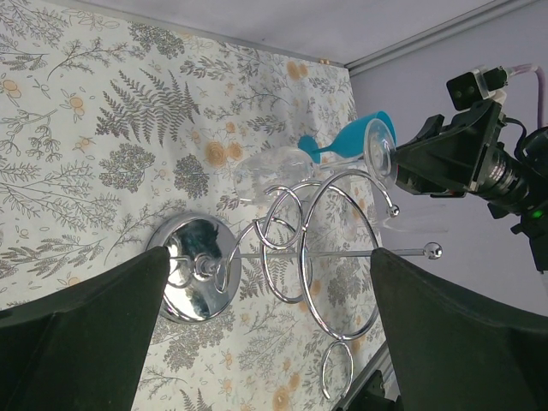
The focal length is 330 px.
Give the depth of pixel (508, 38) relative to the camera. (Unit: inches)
Its depth is about 27.1 inches.
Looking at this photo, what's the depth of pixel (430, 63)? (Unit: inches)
About 31.0 inches from the camera.
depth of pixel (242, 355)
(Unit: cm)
Approximately 49.9 centimetres.
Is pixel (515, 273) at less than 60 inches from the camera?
Yes.
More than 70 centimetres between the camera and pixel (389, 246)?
Yes.
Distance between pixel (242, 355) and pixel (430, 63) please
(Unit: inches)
Estimated: 30.0 inches.
